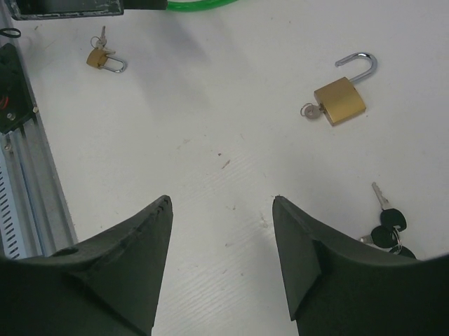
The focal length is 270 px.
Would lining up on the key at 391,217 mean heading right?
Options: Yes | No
Yes
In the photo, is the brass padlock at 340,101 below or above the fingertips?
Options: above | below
above
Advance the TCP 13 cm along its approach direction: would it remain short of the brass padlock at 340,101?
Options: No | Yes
Yes
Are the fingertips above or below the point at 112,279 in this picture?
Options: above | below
above
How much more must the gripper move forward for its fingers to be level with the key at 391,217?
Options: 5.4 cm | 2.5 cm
5.4 cm
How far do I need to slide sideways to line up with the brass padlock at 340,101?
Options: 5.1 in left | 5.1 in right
5.1 in right
